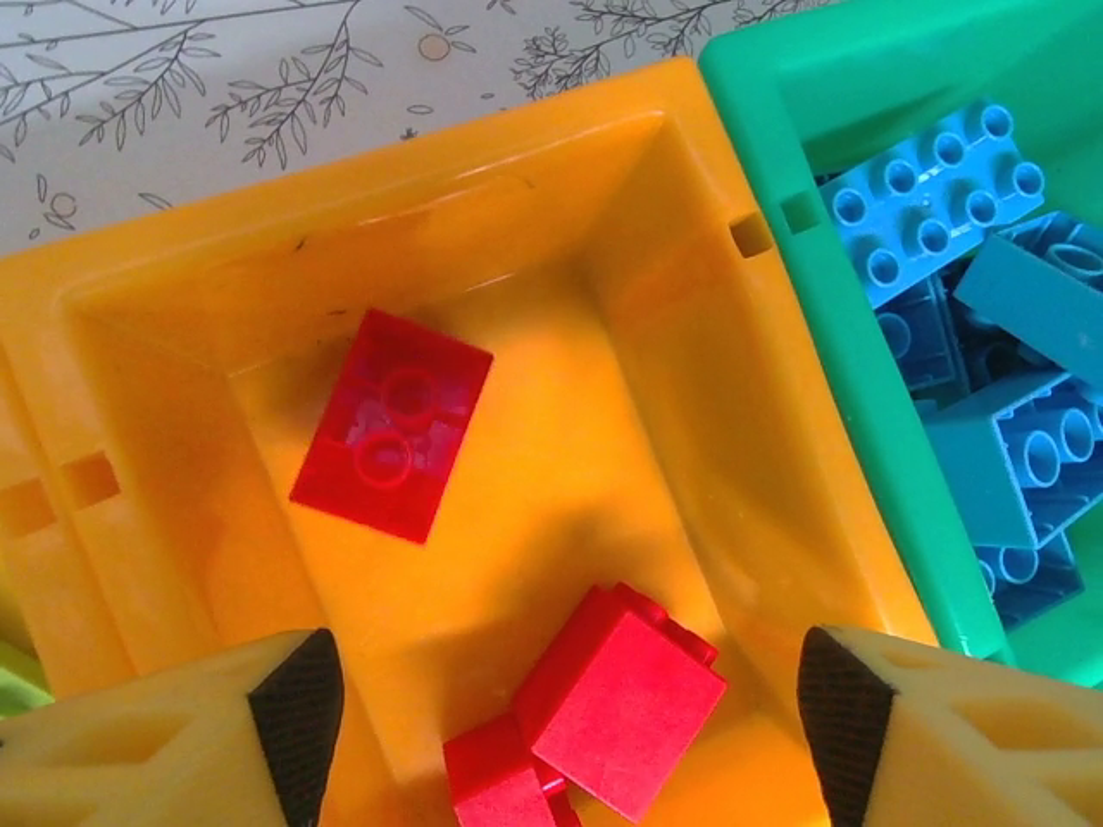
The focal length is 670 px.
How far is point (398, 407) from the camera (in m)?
0.150
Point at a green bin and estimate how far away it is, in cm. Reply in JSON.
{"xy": [817, 90], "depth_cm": 13.3}
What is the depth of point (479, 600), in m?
0.179
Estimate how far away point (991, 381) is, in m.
0.181
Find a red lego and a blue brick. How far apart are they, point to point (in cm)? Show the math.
Red lego: pixel (376, 466), depth ≈ 14.8 cm
Blue brick: pixel (909, 211), depth ≈ 16.1 cm
Gap in the image plane ≈ 13.9 cm
Depth gap = 16.1 - 14.8 = 1.3 cm
Distance = √(gap in the image plane² + depth gap²) = √(13.9² + 1.3²) = 14.0 cm
